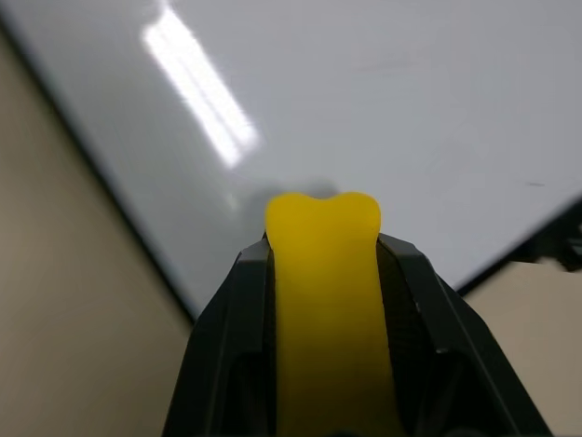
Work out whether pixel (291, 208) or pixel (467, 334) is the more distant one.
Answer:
Pixel (291, 208).
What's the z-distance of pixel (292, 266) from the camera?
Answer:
0.084 m.
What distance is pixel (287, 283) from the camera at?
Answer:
0.082 m.
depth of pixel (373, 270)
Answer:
0.087 m.
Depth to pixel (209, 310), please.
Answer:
0.068 m.
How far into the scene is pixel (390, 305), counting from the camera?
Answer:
0.078 m.
